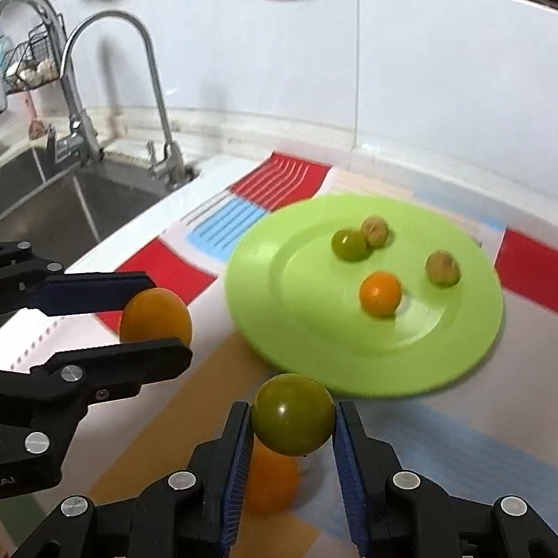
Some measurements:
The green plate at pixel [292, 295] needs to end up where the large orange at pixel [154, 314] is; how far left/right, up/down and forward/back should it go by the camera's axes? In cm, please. Left: 5.5 cm, down: 1.4 cm, back: 14.2 cm.
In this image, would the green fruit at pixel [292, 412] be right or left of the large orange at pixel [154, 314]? Right.
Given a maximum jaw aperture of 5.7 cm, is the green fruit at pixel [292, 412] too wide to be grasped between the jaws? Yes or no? No.
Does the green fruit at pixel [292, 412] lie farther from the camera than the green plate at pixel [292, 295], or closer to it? Closer.
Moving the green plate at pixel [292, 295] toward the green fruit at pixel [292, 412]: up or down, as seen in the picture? Down.
